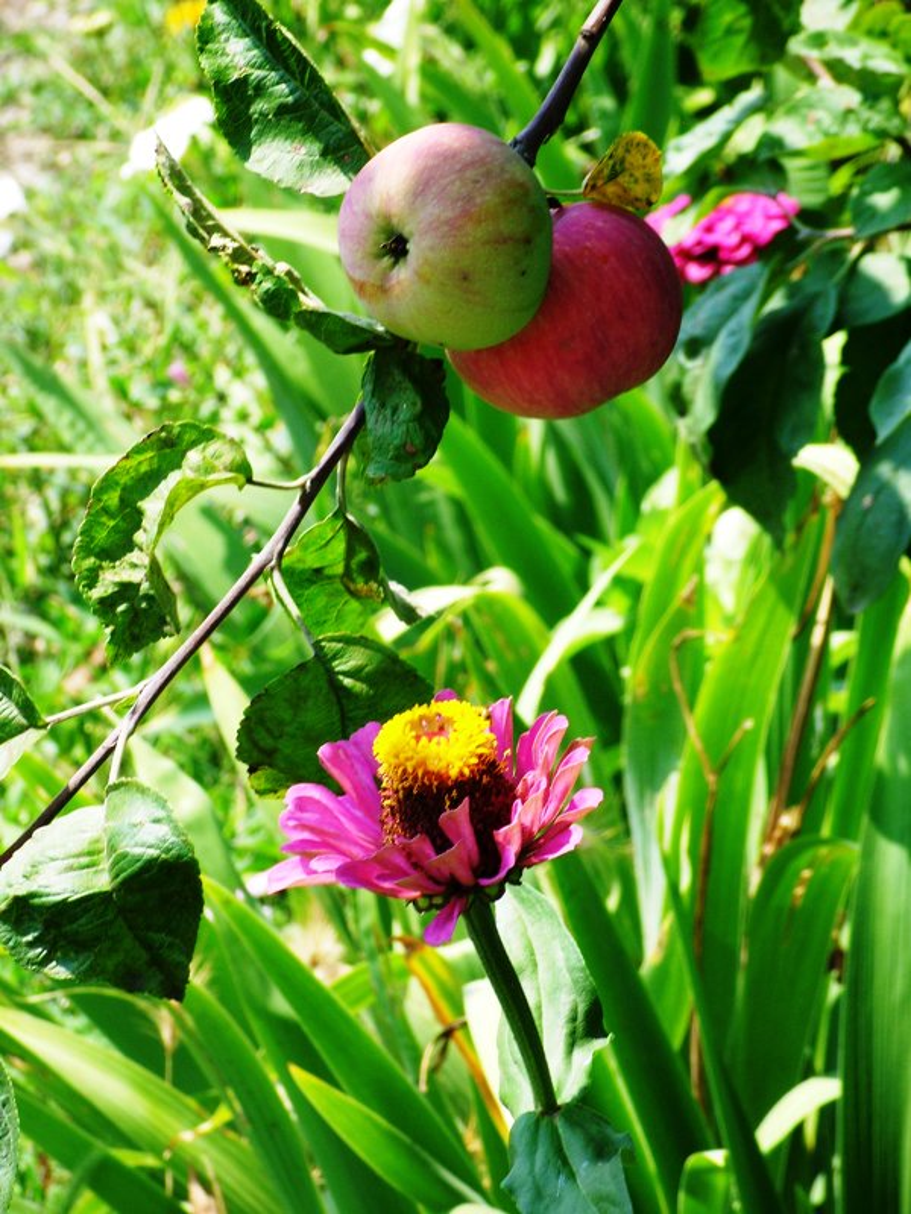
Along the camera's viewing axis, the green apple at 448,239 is 0.516 m out.
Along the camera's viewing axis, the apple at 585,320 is 0.552 m out.
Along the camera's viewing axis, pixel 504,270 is 0.517 m out.
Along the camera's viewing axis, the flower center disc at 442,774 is 0.580 m out.
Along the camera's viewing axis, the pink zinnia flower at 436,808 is 0.598 m out.
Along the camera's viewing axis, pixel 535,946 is 0.641 m out.
